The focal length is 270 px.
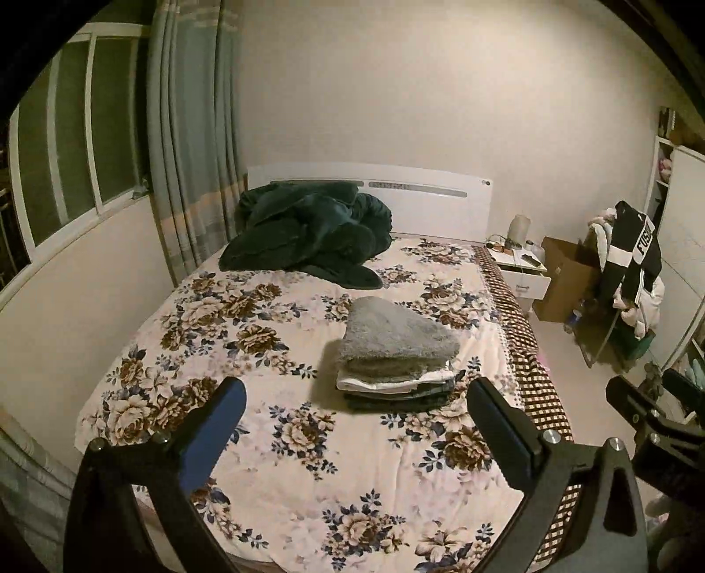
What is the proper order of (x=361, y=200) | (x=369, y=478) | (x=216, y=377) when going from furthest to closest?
(x=361, y=200) > (x=216, y=377) > (x=369, y=478)

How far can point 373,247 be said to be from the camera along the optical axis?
4.446 feet

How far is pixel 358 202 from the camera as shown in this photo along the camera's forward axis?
1.499 metres

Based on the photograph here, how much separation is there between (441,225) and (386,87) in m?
1.037

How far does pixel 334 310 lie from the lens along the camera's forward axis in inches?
42.79

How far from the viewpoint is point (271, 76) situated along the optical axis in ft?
4.382

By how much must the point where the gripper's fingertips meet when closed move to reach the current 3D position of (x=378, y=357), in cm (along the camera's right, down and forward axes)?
(5.7, 10.1, 48.7)

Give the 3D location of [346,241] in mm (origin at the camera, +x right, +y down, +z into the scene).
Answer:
(-34, -273, 1242)

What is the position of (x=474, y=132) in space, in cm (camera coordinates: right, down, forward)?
(80.8, -111.4, 141.1)

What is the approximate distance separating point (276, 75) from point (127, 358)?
6.317 feet

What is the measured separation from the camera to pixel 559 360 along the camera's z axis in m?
1.464

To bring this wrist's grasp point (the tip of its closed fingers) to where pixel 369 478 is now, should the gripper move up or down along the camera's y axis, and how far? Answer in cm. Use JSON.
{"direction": "down", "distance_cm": 41.2}

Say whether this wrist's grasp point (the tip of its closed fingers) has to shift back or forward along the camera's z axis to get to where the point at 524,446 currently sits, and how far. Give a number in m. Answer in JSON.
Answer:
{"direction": "back", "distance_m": 0.062}

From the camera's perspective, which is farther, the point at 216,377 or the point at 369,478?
the point at 216,377

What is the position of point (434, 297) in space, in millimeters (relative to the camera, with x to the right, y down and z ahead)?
(374, -11, 1208)

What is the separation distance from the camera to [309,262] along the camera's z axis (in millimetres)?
1291

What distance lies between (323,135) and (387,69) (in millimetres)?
650

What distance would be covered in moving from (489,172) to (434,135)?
0.461 m

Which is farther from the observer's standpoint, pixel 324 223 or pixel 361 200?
pixel 361 200

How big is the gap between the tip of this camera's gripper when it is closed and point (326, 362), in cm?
76.5

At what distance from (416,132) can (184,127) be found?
1.438 metres

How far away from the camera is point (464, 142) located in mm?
1463

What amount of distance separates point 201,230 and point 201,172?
0.380m

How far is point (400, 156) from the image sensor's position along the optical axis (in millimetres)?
1593

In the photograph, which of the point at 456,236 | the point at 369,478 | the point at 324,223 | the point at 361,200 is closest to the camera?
the point at 369,478

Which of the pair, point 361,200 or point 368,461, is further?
point 361,200

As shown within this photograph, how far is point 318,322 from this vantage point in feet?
3.361
